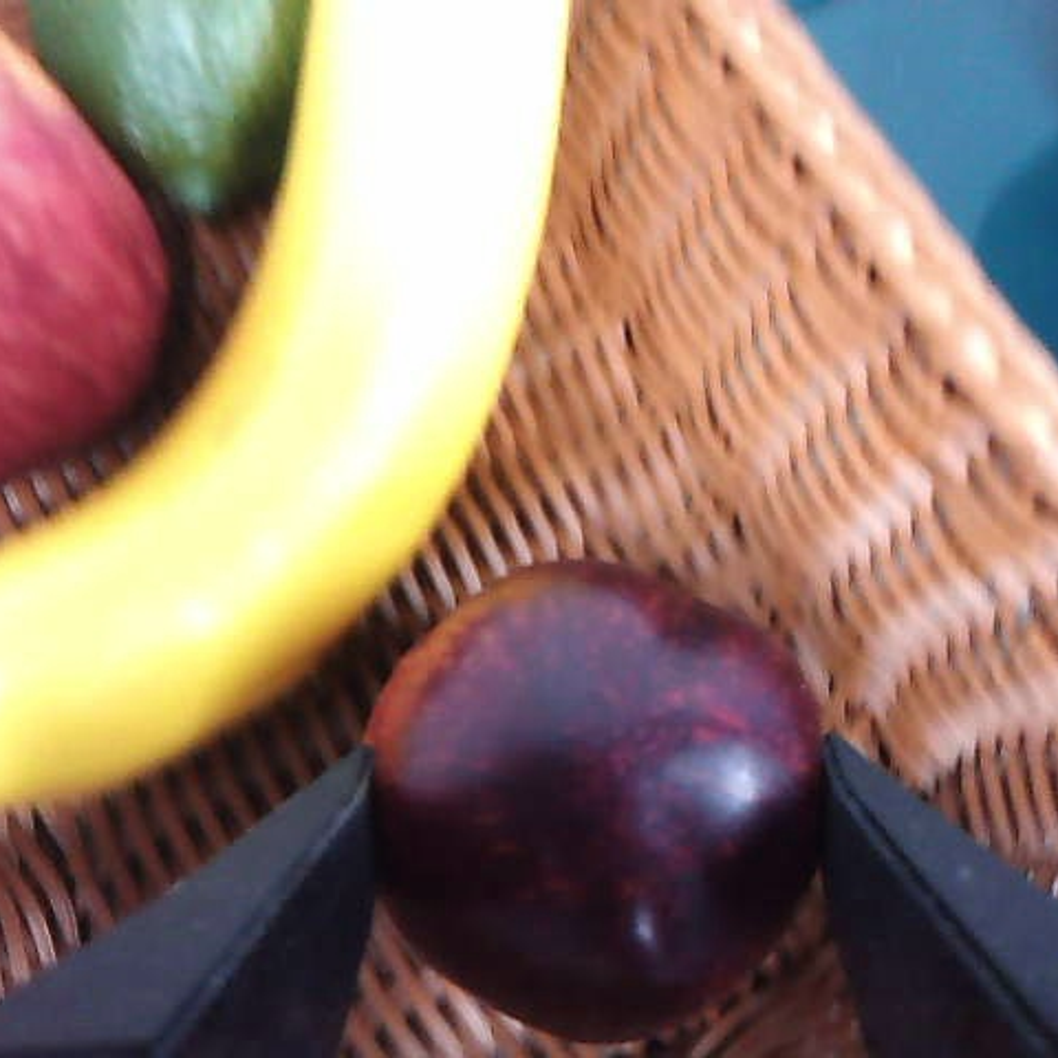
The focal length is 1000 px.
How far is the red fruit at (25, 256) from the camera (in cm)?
14.3
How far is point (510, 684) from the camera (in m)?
0.11
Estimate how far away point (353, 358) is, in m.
0.14
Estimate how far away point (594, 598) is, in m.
0.12
